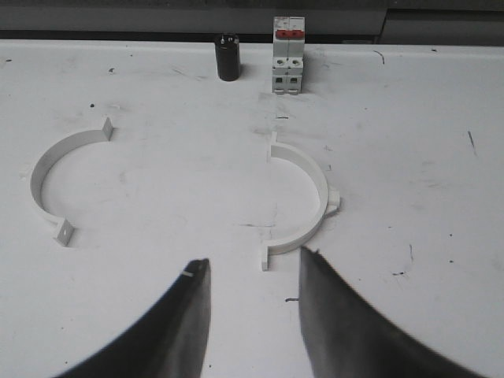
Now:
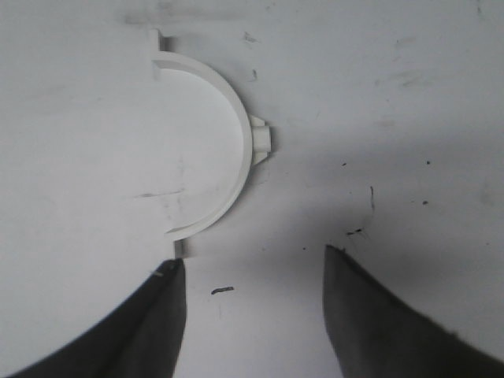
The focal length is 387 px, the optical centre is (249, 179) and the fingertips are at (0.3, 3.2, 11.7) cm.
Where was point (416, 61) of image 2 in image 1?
[436, 175]
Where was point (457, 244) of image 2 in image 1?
[479, 295]
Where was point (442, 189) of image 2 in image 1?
[463, 254]
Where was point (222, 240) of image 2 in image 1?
[297, 263]
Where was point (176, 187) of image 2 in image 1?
[269, 223]
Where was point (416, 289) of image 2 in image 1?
[447, 325]
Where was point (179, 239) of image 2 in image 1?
[265, 255]
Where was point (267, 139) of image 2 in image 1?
[338, 198]
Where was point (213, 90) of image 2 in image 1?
[302, 171]
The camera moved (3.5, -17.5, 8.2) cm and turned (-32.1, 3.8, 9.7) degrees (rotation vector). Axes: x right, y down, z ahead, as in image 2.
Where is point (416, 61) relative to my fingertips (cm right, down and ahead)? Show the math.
In image 1: (436, 175)
Lens distortion: small
Corrected for the turn = (436, 175) rotated by (32.1, -3.8, -9.7) degrees = (416, -103)
Parallax in y = -103 - 61 = -164 px
Pixels from centre = -103 - 179 = -282 px
Depth = (focal length * move down - pixels from centre * move ahead) / parallax = (387 * (-17.5) - (-282) * 8.2) / (-164) = (-6772.5 - (-2312.4)) / (-164) = -4460.1 / (-164) = 27.2 cm
Right of the camera ~ 11.6 cm
Down from the camera ~ -8.2 cm
Offset = (right, down, depth) - fingertips = (11.6, -8.2, 27.2) - (0.3, 3.2, 11.7) = (11.3, -11.4, 15.5) cm
Between the fingers? no
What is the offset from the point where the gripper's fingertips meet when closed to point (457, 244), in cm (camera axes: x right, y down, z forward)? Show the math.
In image 1: (479, 295)
Lens distortion: small
Corrected for the turn = (479, 295) rotated by (32.1, -3.8, -9.7) degrees = (447, 35)
Parallax in y = 35 - 244 = -209 px
Pixels from centre = 35 - 179 = -144 px
Depth = (focal length * move down - pixels from centre * move ahead) / parallax = (387 * (-17.5) - (-144) * 8.2) / (-209) = (-6772.5 - (-1180.8)) / (-209) = -5591.7 / (-209) = 26.8 cm
Right of the camera ~ 14.3 cm
Down from the camera ~ 4.4 cm
Offset = (right, down, depth) - fingertips = (14.3, 4.4, 26.8) - (0.3, 3.2, 11.7) = (14.0, 1.2, 15.1) cm
Between the fingers? no
